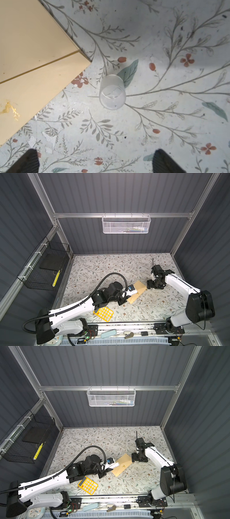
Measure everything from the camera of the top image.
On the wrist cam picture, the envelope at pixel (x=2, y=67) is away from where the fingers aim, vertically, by 0.020 m up.
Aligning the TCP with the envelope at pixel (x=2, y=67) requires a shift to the left.
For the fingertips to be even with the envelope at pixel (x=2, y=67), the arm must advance 0.085 m.
